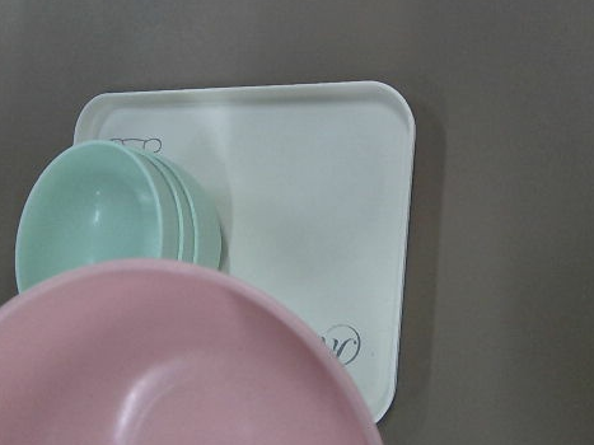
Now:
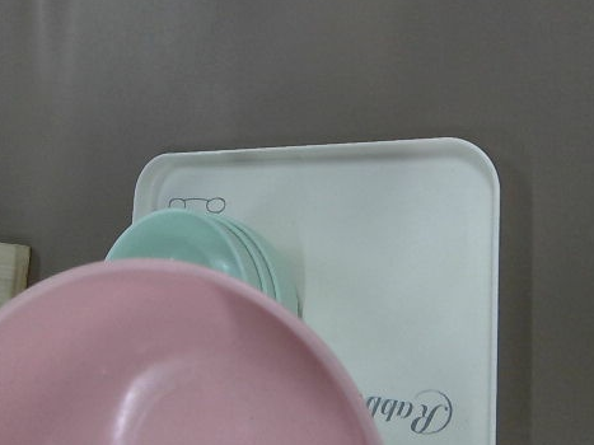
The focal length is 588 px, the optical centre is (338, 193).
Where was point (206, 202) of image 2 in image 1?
[143, 143]
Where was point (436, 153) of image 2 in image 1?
[360, 97]
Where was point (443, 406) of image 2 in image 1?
[352, 340]
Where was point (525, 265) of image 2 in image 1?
[435, 206]
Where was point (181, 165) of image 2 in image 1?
[120, 106]
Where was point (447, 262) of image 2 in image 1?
[363, 203]
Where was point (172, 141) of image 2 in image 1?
[113, 82]
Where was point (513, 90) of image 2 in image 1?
[434, 37]
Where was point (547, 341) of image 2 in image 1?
[450, 279]
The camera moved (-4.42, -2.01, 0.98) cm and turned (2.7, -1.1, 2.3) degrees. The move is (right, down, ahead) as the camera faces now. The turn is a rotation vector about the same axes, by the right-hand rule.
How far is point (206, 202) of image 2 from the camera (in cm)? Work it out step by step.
In image 1: (143, 143)
Lens distortion: small
Corrected for the turn = (143, 143) rotated by (-2.7, 1.1, -2.3) degrees = (155, 179)
Disparity in x = 155 - 206 = -51 px
Pixels from centre = 155 - 338 = -183 px
Depth = (focal length * move right - pixels from centre * move ahead) / disparity = (588 * (-4.42) - (-183) * 0.98) / (-51) = (-2598.96 - (-179.34)) / (-51) = -2419.62 / (-51) = 47.4 cm
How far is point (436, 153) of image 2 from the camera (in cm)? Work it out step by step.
In image 1: (360, 97)
Lens distortion: small
Corrected for the turn = (360, 97) rotated by (-2.7, 1.1, -2.3) degrees = (368, 124)
Disparity in x = 368 - 436 = -68 px
Pixels from centre = 368 - 338 = 30 px
Depth = (focal length * move right - pixels from centre * move ahead) / disparity = (588 * (-4.42) - 30 * 0.98) / (-68) = (-2598.96 - 29.4) / (-68) = -2628.36 / (-68) = 38.7 cm
